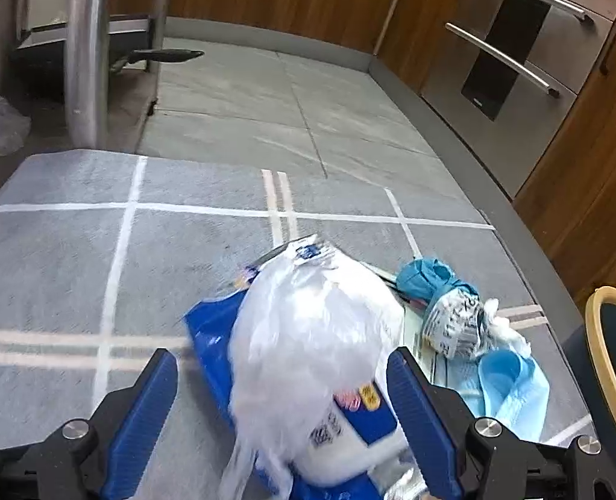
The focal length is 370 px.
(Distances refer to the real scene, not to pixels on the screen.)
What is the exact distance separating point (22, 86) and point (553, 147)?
1134 mm

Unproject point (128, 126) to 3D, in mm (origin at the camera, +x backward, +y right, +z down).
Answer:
(-545, -297, -210)

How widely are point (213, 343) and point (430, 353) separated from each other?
0.137m

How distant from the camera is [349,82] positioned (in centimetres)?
137.5

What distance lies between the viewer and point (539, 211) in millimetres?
717

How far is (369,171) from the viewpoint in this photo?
886 millimetres

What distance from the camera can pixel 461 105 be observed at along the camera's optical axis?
0.988 metres

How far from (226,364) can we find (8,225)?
19.8 cm

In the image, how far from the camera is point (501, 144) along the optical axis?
836mm

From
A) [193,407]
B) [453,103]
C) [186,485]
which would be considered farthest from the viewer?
[453,103]

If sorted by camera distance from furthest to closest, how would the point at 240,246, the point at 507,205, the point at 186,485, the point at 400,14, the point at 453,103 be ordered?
the point at 400,14 > the point at 453,103 > the point at 507,205 > the point at 240,246 > the point at 186,485

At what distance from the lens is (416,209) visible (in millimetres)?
376

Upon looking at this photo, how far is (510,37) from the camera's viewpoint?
763mm

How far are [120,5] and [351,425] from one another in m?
1.647

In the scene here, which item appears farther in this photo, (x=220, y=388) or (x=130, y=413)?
(x=220, y=388)

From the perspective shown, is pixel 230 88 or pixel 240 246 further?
pixel 230 88

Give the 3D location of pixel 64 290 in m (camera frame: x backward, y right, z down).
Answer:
(-0.192, -0.149, 0.024)

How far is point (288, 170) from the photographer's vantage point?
78.1cm

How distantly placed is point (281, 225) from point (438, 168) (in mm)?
882

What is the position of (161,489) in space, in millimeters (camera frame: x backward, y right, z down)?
(-137, -67, 112)

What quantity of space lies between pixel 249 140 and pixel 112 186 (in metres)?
0.599

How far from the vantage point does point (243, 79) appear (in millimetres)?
1101

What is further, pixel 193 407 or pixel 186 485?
pixel 193 407
